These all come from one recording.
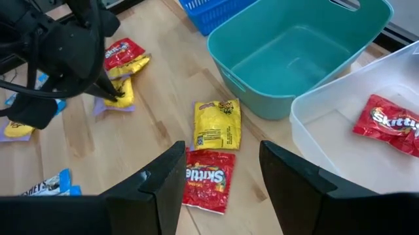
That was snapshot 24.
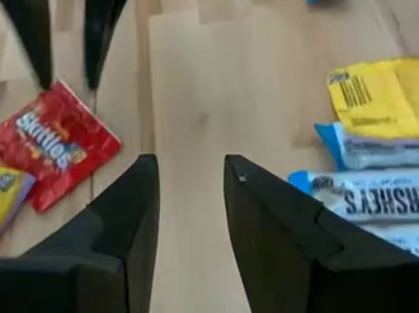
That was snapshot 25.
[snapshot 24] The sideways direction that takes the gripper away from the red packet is left.
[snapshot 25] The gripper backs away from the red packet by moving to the right.
